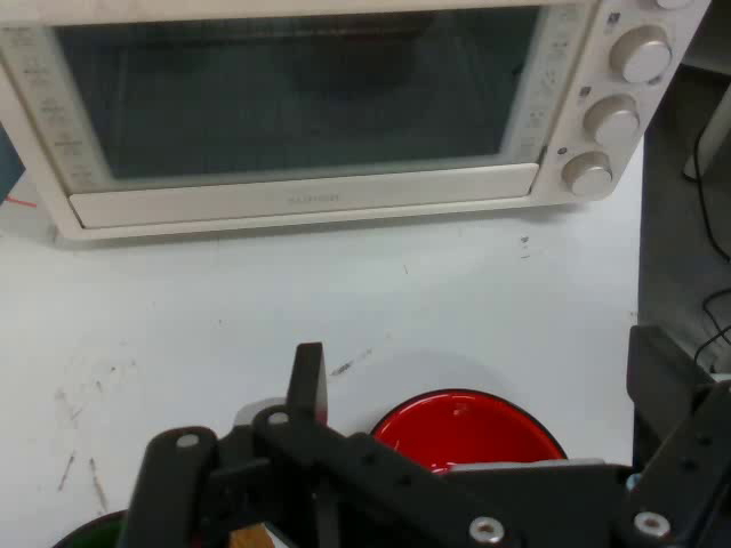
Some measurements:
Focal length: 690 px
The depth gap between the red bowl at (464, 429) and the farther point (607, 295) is 4.9 inches.
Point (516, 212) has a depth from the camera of 26.9 inches.
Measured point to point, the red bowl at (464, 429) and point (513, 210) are 10.3 inches apart.
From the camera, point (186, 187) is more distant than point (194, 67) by 3.9 inches.
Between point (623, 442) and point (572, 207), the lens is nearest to point (623, 442).
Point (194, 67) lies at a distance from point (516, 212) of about 13.6 inches.
